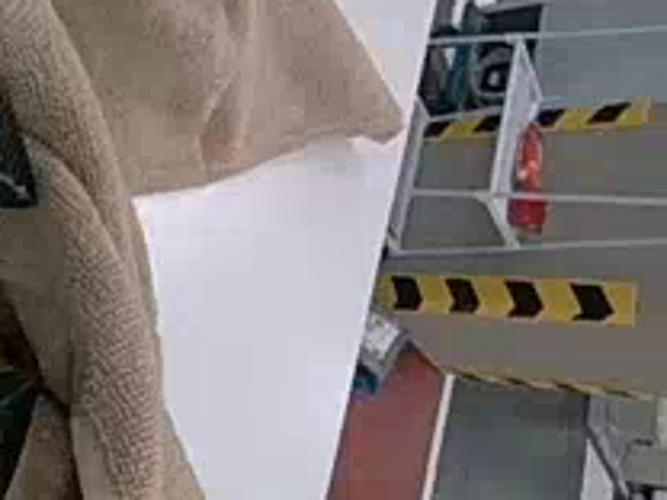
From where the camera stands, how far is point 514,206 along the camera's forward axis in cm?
203.1

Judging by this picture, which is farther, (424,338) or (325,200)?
(424,338)

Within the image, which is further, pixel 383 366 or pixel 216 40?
pixel 383 366

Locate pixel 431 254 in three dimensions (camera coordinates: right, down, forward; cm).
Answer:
(30.9, 1.8, 227.6)

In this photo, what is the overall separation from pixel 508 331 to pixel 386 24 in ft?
6.18

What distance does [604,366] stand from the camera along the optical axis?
7.833 feet

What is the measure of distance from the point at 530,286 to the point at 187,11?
76.37 inches

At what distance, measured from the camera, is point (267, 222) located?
40.2 cm

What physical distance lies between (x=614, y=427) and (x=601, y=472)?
1.775 feet

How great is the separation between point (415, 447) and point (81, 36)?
2.67 m

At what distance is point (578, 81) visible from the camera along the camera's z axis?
2.38 m

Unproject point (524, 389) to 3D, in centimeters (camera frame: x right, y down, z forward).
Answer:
(113.3, 83.9, 422.6)

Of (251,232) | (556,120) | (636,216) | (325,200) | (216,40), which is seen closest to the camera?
(216,40)

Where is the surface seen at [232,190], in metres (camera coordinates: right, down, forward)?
(-0.055, -0.031, 0.372)

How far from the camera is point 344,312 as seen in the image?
0.48 m

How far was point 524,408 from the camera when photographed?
13.872 feet

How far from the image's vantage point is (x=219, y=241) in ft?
1.19

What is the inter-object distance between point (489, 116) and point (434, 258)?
55.4cm

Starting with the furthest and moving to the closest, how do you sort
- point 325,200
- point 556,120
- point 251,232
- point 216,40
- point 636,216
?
1. point 556,120
2. point 636,216
3. point 325,200
4. point 251,232
5. point 216,40

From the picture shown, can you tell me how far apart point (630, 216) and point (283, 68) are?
1894 mm

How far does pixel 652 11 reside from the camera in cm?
241.3

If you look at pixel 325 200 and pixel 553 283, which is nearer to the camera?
pixel 325 200

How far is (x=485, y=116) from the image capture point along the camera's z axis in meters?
2.46
